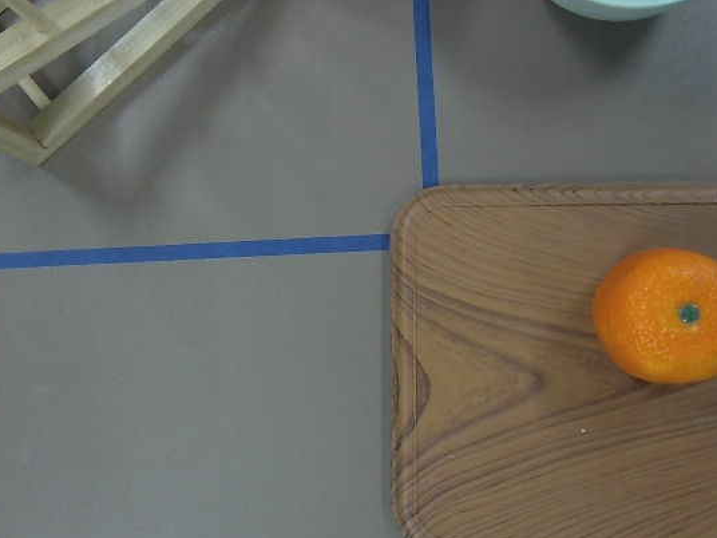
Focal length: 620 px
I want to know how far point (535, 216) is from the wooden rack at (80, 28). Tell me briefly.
Best guess: 274 millimeters.
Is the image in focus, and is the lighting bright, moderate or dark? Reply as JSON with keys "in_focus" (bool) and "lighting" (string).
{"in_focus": true, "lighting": "moderate"}
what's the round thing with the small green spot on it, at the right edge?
It looks like a mandarin or similar small orange citrus fruit.
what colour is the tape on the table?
The tape is blue.
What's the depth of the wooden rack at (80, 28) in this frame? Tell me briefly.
333 millimeters from the camera.
